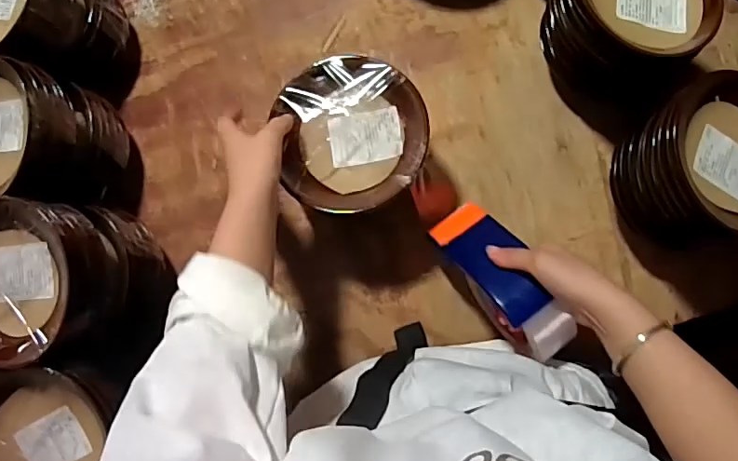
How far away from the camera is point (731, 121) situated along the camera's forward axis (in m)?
0.441

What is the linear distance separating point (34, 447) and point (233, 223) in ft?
0.936

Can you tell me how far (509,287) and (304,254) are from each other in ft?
0.794

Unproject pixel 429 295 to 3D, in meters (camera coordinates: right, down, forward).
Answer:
(0.065, 0.069, 0.614)

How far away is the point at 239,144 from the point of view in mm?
462

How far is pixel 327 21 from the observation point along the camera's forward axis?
649 millimetres

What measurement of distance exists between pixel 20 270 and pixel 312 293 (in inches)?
12.32

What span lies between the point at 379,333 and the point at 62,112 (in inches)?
15.89

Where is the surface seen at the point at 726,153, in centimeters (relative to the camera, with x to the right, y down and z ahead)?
(31.9, -7.3, 43.6)

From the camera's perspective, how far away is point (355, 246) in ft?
2.061

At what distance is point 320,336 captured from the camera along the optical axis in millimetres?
626

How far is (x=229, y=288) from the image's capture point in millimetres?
371

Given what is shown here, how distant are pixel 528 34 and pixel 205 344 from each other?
0.505 meters

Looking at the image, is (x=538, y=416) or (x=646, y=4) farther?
(x=646, y=4)

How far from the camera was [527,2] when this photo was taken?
0.629m

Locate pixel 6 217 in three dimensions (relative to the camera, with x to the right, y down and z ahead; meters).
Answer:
(-0.306, -0.015, 0.413)

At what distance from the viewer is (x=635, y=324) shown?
40.1 centimetres

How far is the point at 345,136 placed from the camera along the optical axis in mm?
543

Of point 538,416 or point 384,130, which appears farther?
point 384,130

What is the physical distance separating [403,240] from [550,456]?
34.6 cm
